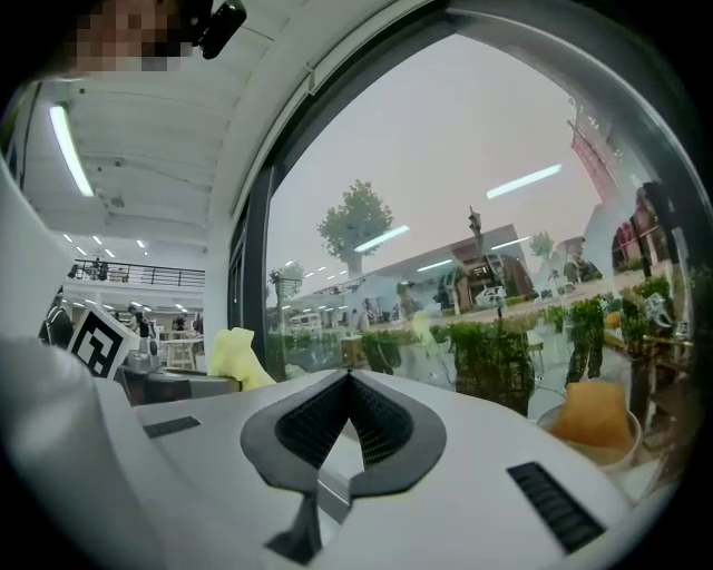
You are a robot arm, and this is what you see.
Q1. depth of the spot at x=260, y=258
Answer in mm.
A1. The depth is 946 millimetres.

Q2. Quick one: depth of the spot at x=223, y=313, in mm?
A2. 1407 millimetres or so.

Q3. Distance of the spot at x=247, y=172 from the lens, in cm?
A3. Roughly 123.3 centimetres.

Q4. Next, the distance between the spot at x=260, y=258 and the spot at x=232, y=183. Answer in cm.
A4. About 109.4 centimetres, straight-line.

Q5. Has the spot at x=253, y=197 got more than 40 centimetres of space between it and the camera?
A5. Yes

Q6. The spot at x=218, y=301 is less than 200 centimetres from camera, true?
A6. Yes

